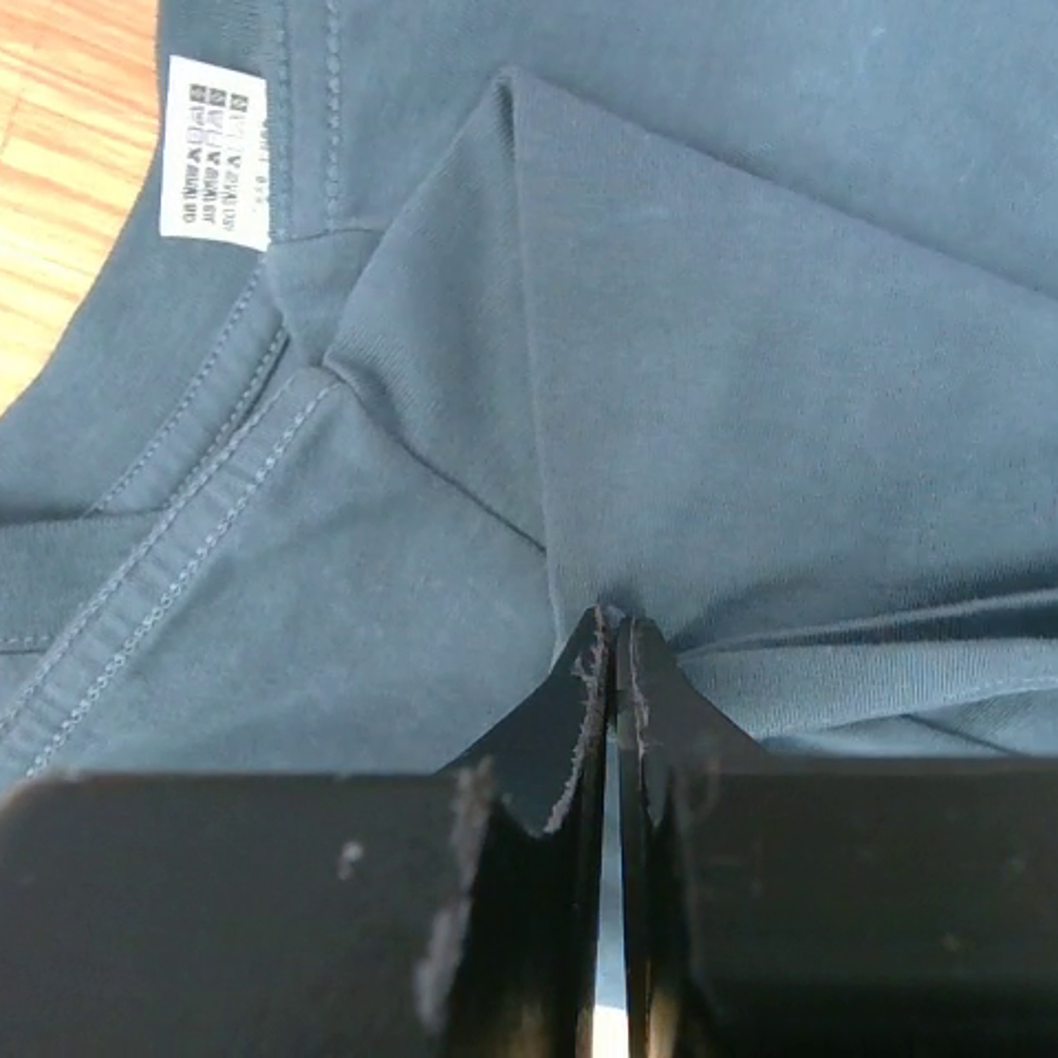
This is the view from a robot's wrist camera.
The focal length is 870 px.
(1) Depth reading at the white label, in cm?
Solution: 13.0
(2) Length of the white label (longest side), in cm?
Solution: 2.5
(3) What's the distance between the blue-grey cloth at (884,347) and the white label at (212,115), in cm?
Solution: 11.1
